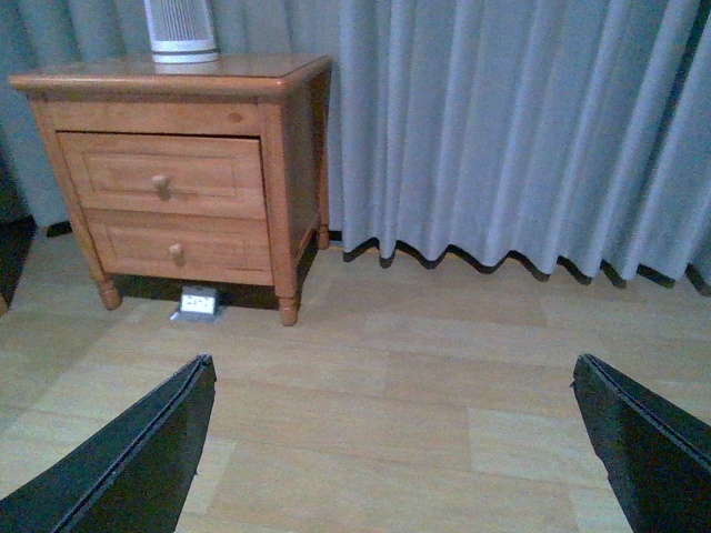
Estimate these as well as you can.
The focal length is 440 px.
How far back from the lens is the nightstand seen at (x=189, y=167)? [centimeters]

77.6 centimeters

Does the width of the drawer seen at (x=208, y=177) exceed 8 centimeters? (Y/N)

Y

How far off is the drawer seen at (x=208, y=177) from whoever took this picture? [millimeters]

781 millimeters

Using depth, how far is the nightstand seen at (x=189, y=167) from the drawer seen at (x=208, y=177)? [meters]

0.036 meters

